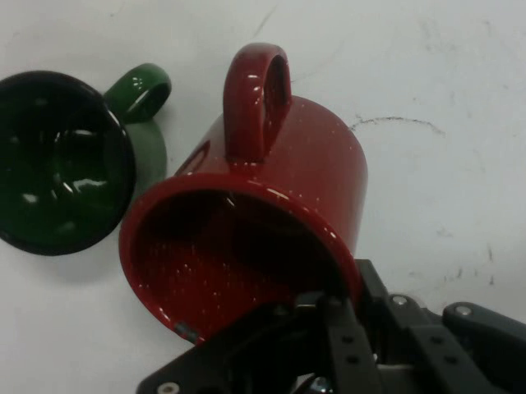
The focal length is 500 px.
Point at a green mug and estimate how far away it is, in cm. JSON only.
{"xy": [71, 162], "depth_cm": 32.6}
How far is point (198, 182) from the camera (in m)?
0.145
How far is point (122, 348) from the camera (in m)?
0.348
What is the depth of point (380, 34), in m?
0.299
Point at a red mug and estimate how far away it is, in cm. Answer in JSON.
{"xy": [252, 225], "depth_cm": 23.1}
